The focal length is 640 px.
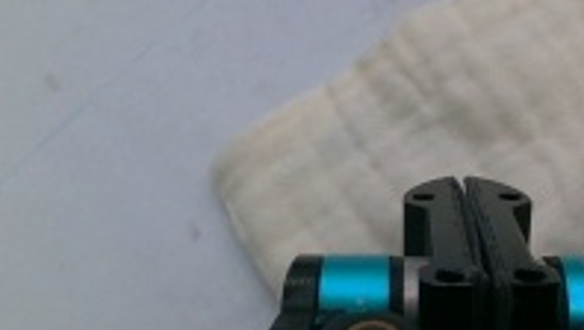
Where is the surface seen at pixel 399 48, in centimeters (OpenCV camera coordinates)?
(2.4, -2.6, 14.3)

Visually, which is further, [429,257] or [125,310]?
[125,310]

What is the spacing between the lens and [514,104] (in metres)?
0.129

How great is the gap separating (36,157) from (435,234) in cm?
10.4

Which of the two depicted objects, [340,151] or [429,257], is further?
[340,151]

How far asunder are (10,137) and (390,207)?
0.093 meters

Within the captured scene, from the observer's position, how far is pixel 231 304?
0.127 m

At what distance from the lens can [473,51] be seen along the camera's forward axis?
0.450 ft

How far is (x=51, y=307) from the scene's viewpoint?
0.454ft

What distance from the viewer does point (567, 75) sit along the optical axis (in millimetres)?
129

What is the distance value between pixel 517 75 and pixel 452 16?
0.84 inches

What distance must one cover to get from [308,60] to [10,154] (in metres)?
0.072

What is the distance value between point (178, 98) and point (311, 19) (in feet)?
0.117

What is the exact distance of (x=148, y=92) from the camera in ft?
0.511

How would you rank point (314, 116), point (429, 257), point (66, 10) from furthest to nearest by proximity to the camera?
point (66, 10) > point (314, 116) > point (429, 257)

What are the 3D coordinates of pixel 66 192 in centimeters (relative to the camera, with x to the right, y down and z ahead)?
(-4.8, 0.6, 15.0)

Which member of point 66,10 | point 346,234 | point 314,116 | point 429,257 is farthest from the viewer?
point 66,10

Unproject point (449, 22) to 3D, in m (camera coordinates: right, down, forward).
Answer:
(0.036, -0.032, 0.142)

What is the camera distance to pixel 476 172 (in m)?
0.123

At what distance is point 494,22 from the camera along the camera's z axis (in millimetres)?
139

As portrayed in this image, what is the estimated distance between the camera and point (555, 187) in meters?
0.110

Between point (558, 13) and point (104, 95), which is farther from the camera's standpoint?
point (104, 95)

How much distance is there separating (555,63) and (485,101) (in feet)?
0.057
